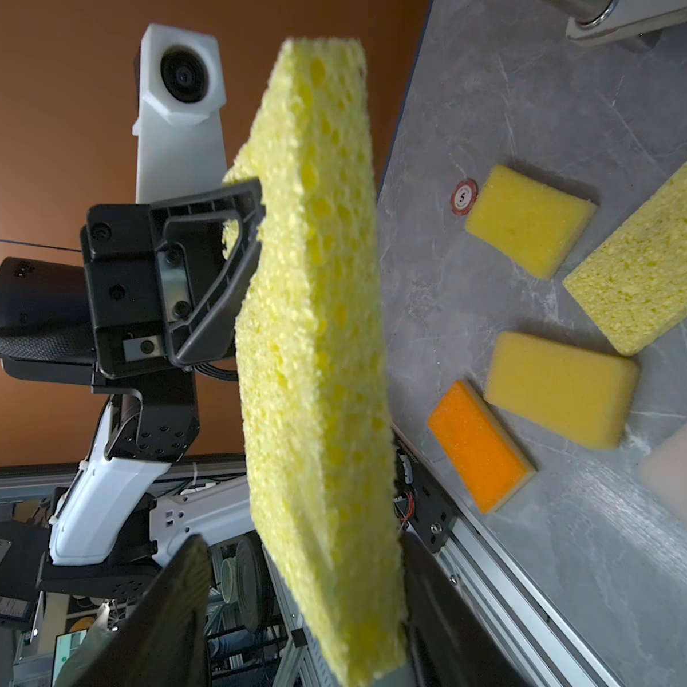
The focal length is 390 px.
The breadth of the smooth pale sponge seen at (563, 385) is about 7 cm.
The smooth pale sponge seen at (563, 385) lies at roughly 33 cm from the camera.
